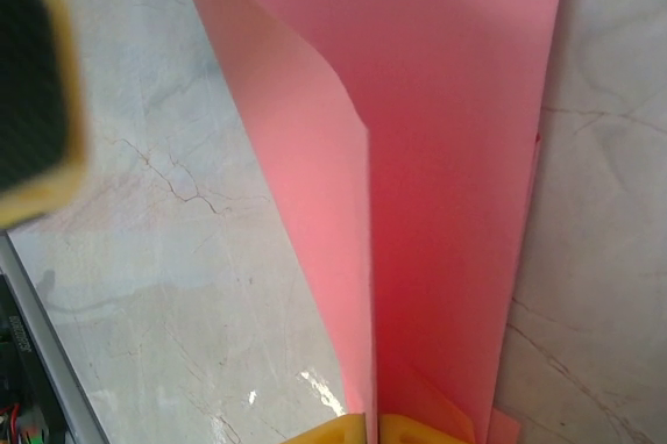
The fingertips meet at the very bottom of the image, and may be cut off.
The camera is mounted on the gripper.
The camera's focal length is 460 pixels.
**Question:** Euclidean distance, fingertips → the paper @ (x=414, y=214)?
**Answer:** 2 inches

